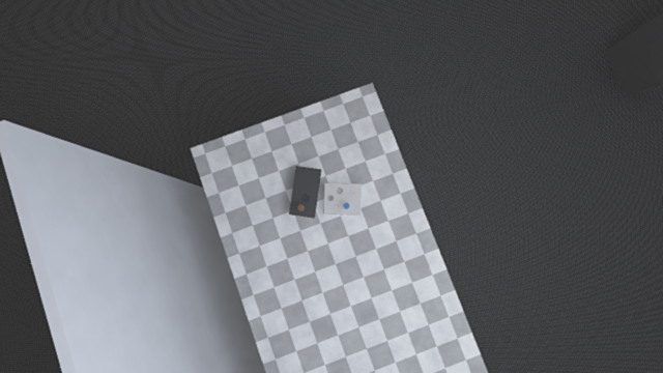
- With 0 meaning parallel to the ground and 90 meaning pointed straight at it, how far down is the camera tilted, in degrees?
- 84 deg
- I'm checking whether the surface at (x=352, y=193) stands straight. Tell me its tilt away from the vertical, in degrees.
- 90 deg
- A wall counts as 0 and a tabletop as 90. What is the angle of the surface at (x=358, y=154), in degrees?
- 90 deg
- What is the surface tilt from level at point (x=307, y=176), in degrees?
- 0 deg
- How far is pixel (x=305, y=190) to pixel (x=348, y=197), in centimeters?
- 12.0 centimetres
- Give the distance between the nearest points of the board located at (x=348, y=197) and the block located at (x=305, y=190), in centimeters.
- 1.4 centimetres
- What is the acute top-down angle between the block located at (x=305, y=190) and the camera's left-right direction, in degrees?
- 82 deg
